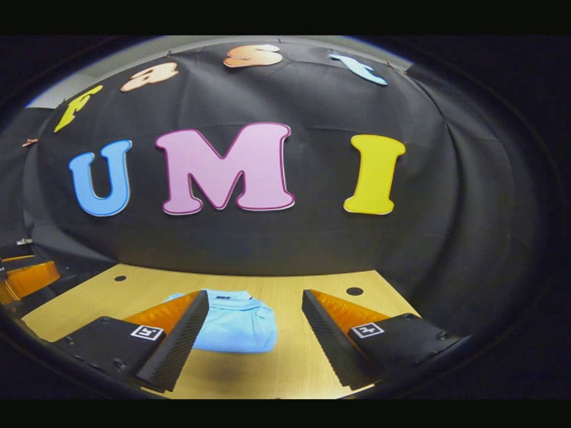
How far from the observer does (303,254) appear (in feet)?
2.028

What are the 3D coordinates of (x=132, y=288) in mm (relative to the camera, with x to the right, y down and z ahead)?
(-555, 322, 482)

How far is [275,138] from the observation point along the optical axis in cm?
48.8

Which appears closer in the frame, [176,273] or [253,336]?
[253,336]

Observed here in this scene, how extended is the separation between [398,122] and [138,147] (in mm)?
878

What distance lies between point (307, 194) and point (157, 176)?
45.9 centimetres

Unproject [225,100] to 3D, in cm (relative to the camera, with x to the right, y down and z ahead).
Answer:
(-15.7, -38.1, 43.9)

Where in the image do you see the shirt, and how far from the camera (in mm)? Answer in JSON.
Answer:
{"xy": [237, 324], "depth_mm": 403}

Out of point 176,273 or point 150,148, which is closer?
point 150,148

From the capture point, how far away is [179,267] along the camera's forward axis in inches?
23.66

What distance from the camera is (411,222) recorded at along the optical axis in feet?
2.027

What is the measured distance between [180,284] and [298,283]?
430 millimetres

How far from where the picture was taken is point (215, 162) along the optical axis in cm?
48.1

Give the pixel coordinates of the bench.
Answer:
(288, 371)

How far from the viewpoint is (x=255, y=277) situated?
0.640 metres

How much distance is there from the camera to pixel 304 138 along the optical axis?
497mm

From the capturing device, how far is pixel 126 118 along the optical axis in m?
0.409

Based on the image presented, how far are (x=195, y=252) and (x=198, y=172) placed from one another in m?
0.310
